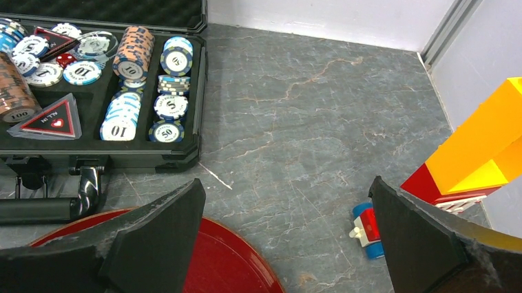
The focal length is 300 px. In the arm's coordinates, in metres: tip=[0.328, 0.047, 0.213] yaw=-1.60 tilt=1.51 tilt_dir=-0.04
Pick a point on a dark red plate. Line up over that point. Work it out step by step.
Dark red plate: pixel (230, 275)
Where the gripper would land: (258, 277)
Gap right in the picture ≈ -0.028 m
Gap up in the picture ≈ 0.001 m
Picture right, in the arm's axes = (cos(yaw), sin(yaw)) = (cos(-1.60), sin(-1.60)) = (-0.029, -1.000)
Picture up, in the arm's axes = (-sin(yaw), cos(yaw)) = (1.000, -0.029)
Move = gap right × picture right + gap up × picture up = -0.028 × (-0.029, -1.000) + 0.001 × (1.000, -0.029) = (0.002, 0.028) m
Target = tip + move = (0.328, 0.047) + (0.002, 0.028) = (0.330, 0.075) m
Distance to move = √(0.002² + 0.028²) = 0.028 m
Lined up to begin with (within 0.02 m)? 0.028 ≥ 0.02, so no
